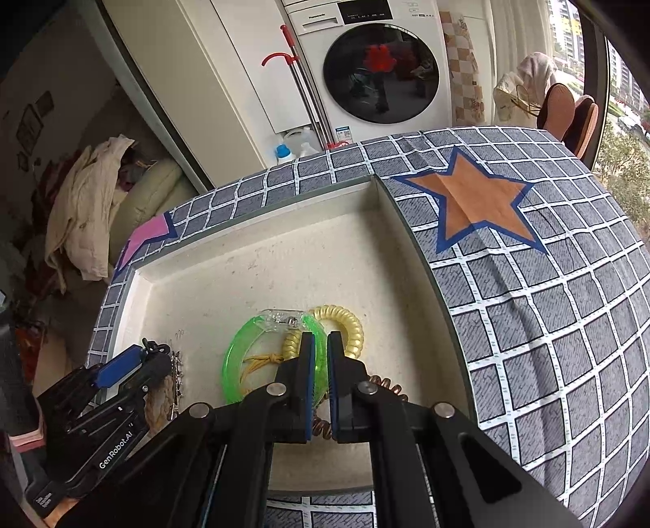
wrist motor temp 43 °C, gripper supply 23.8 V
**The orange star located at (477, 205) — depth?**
187 mm

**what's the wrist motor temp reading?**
The wrist motor is at 43 °C.

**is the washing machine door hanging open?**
No, it's shut.

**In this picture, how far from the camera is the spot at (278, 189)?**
283 mm

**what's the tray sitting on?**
It's on a surface covered in grey checked fabric with white lines and star patches.

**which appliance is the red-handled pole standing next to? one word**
Washer

